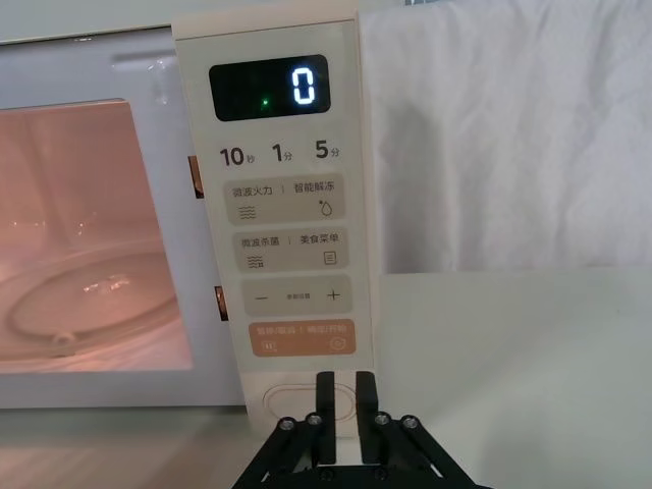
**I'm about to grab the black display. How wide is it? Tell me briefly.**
Roughly 2.4 cm.

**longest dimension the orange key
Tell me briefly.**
Estimated 5.9 cm.

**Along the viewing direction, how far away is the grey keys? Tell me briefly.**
19.5 cm from the camera.

